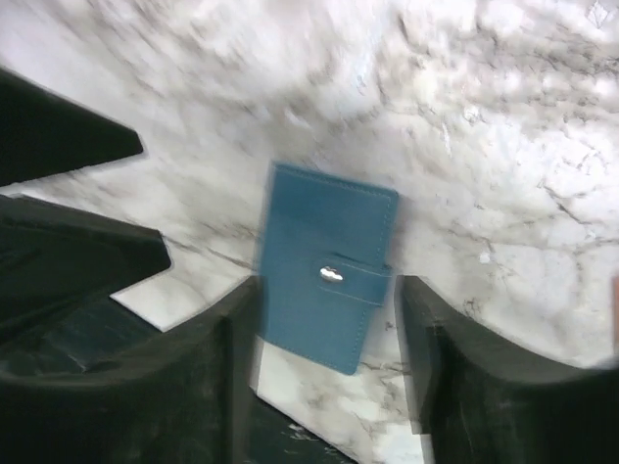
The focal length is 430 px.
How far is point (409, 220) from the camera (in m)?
0.23
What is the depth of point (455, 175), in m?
0.22
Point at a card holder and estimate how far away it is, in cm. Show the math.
Pixel: (329, 219)
Opposite edges: (309, 358), (339, 178)
Size in pixels = √((339 − 309)² + (358 − 178)²) = 182 px
True size ≈ 10.3 cm
Distance = focal length × true size / size in pixels = 430 × 10.3 / 182 = 24.3 cm
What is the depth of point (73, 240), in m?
0.12
